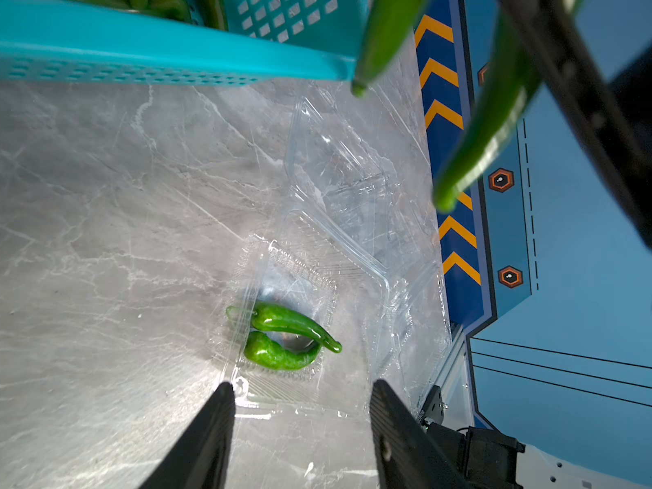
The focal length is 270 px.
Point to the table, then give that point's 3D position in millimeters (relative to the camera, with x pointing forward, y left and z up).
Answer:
(71, 254), at (138, 138, -5)

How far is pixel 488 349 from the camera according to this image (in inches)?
27.30

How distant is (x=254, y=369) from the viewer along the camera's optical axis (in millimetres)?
228

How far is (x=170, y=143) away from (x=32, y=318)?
120 millimetres

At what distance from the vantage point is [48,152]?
0.433ft

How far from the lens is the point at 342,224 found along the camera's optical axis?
0.33m

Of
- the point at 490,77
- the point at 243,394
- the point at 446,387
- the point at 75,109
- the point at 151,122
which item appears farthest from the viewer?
the point at 446,387

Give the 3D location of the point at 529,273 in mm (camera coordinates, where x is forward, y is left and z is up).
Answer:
(606, -423, -56)

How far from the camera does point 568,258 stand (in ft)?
1.85

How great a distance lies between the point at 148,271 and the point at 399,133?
16.82 inches

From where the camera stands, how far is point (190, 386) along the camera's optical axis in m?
0.19

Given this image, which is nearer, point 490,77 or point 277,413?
point 490,77

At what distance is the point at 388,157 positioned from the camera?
43.6 centimetres

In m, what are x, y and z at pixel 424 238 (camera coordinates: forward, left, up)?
(0.538, -0.185, 0.010)

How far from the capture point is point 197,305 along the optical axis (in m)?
0.19

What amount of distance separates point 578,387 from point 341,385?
0.59 m

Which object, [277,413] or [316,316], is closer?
[277,413]

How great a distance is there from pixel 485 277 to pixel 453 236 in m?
0.11
